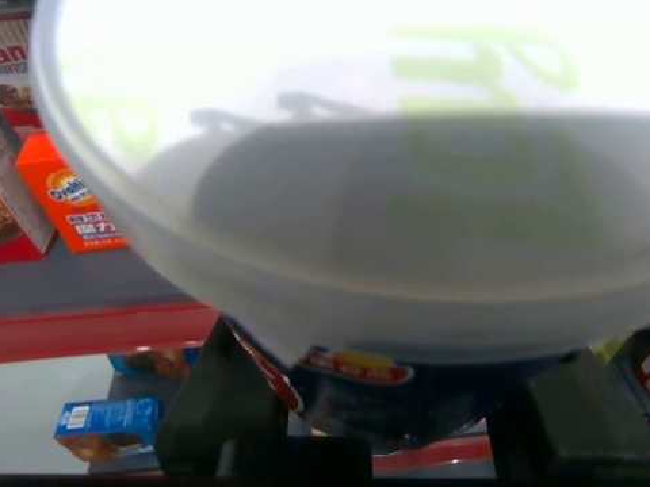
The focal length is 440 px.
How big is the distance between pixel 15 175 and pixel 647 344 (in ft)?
2.81

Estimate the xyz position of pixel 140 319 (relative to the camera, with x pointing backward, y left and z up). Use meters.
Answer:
(-0.368, 0.150, -0.062)

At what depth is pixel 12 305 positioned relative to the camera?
0.37 metres

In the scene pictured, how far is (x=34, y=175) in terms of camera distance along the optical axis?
34.0 cm

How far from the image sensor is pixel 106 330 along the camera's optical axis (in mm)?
371

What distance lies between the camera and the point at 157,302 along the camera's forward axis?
0.37 m

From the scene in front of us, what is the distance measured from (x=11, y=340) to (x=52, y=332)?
0.03 metres

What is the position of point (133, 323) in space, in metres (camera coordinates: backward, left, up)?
(-0.370, 0.156, -0.066)

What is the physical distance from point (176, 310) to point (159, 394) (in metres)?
0.42

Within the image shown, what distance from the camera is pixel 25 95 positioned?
1.556ft

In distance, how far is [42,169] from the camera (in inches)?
13.30

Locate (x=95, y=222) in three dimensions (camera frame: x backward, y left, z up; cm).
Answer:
(-37.9, 19.1, 1.7)

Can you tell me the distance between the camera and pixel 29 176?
0.34 metres

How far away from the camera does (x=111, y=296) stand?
36.9 centimetres

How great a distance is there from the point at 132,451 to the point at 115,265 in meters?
0.39

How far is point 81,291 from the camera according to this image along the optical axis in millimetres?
375

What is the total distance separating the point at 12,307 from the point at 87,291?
0.183 feet
